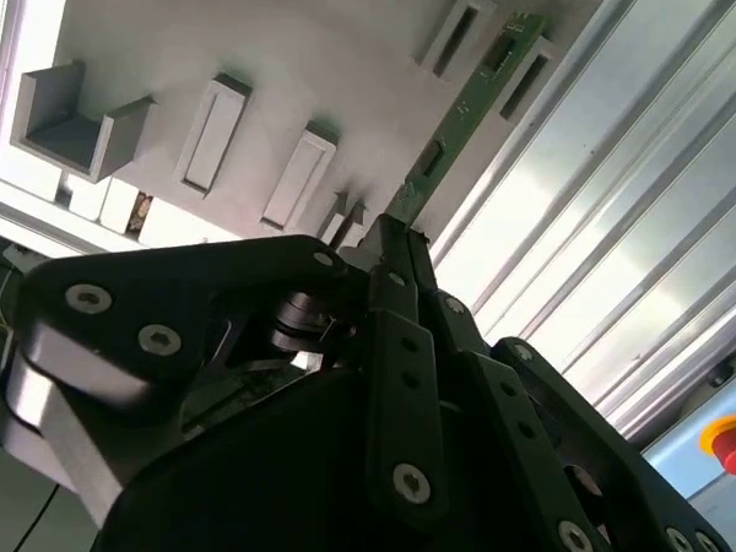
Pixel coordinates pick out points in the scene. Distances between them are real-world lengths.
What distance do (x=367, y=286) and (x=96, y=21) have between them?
0.193 m

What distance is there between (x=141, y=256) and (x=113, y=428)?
0.031 metres

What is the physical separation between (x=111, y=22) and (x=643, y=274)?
1.015 feet

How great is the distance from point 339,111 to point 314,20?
4.1 centimetres

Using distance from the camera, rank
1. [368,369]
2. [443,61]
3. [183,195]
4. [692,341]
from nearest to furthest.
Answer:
[368,369] → [443,61] → [183,195] → [692,341]

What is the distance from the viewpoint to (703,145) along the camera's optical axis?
0.819 ft

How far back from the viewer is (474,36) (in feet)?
0.654

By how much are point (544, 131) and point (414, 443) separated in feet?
0.712

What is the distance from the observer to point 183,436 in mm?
74

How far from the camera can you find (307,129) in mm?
233

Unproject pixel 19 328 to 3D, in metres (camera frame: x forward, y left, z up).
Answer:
(0.070, 0.051, -0.008)

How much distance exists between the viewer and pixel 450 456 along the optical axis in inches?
3.31

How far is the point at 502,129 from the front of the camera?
0.240m

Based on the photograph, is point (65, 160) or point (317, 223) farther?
point (317, 223)

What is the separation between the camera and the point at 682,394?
0.330 meters

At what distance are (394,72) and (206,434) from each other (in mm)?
200

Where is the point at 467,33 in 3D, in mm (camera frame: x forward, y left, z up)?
(198, -41, 99)

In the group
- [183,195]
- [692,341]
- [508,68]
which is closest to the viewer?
[508,68]

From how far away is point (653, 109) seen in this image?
0.241 m

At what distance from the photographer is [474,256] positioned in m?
0.283

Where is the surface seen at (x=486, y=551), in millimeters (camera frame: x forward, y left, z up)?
(69, -17, -39)

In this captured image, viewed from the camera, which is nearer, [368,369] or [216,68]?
[368,369]
